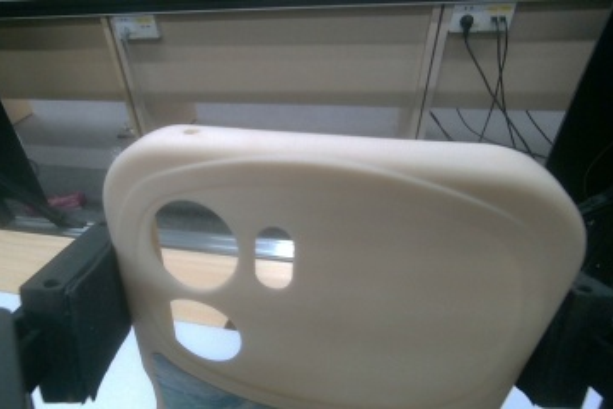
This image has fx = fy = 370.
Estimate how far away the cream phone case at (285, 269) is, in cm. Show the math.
True span ≈ 8.4 cm
Endpoints: (119, 259), (567, 288)
Apparent span = sqrt((567 - 119)^2 + (288 - 259)^2) = 449 px
Depth = focal length * true span / apparent span = 370 * 8.4 / 449 = 6.9 cm
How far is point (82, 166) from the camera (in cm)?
186.8
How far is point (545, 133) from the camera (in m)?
1.445
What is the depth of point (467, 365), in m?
0.070
